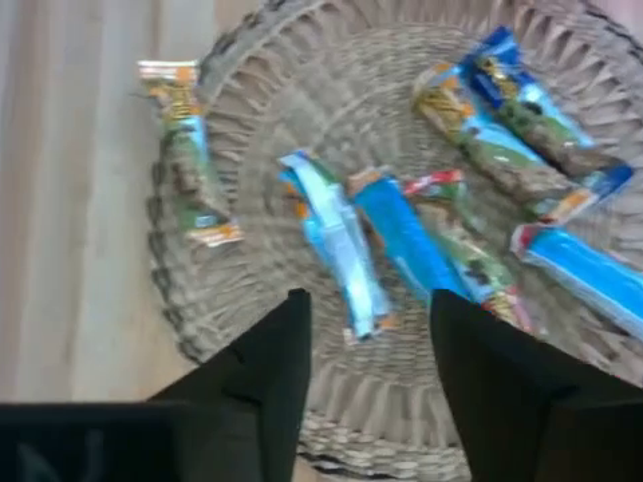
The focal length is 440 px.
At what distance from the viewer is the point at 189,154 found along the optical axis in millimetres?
285

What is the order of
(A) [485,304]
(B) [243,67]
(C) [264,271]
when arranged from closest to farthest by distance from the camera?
(A) [485,304] < (C) [264,271] < (B) [243,67]

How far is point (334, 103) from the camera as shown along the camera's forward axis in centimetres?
30.8

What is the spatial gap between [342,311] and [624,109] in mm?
234

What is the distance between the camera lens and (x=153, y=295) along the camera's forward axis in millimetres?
304

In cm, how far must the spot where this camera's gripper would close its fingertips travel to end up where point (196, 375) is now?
5.5

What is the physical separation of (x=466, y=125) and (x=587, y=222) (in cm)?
10.1

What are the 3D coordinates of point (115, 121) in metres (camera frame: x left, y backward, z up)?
(0.154, -0.331, 0.090)

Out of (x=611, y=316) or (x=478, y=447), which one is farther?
(x=611, y=316)

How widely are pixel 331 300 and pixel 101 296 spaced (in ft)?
0.529

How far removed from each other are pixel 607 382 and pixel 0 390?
0.366 metres

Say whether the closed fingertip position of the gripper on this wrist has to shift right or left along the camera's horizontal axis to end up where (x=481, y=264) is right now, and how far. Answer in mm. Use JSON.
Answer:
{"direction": "right", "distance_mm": 79}

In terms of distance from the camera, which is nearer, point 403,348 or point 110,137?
point 403,348

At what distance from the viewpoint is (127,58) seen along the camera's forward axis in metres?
0.340

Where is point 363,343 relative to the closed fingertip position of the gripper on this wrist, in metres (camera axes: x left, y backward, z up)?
(-0.012, -0.171, -0.048)

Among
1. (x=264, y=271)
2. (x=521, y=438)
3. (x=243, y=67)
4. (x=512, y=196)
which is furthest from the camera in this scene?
(x=243, y=67)

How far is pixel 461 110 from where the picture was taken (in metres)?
0.273

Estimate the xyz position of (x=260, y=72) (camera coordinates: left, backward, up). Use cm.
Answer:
(4.4, -31.9, 12.3)

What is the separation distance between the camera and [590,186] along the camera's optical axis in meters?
0.259

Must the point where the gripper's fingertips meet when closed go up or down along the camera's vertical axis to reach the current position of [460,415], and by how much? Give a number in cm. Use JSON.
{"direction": "down", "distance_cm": 1.9}

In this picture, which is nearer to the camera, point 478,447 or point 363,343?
point 478,447

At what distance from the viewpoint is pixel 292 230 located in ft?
0.974

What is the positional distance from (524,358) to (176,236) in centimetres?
27.1

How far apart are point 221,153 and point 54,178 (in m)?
0.130

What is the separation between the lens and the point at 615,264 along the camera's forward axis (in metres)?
0.248

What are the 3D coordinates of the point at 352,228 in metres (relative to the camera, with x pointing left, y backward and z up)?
(-0.020, -0.273, 0.008)

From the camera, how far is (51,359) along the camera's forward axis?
0.305m
